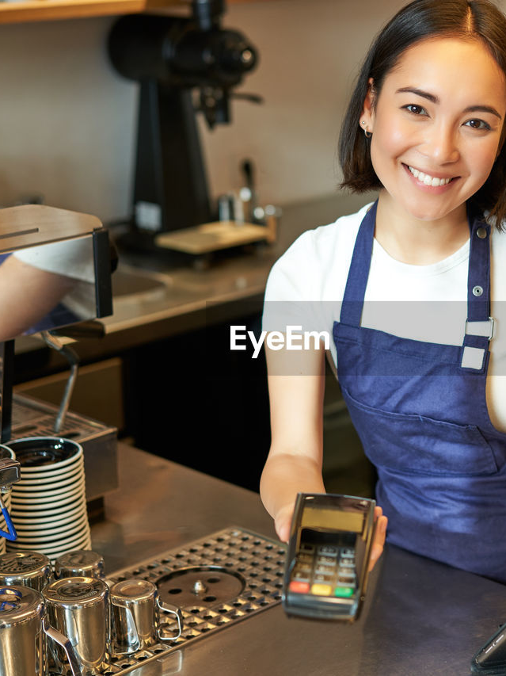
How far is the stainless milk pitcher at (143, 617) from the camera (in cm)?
130.5
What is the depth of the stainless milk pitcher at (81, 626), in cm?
125.3
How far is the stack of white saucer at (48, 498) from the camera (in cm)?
149.9
